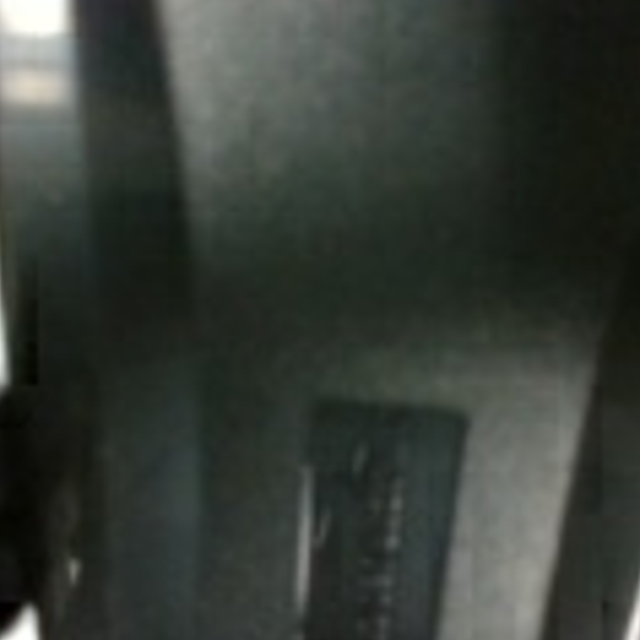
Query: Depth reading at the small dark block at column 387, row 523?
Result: Roughly 5.5 cm
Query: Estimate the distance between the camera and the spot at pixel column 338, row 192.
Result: Roughly 4.4 cm
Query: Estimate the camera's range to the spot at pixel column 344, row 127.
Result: Roughly 4.3 cm
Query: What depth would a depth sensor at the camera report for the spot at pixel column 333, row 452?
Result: Roughly 5.4 cm
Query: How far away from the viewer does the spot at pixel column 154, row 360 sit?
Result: Roughly 4.9 cm
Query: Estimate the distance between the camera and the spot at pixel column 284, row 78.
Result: Roughly 4.2 cm
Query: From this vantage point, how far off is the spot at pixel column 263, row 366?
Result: Roughly 5.0 cm
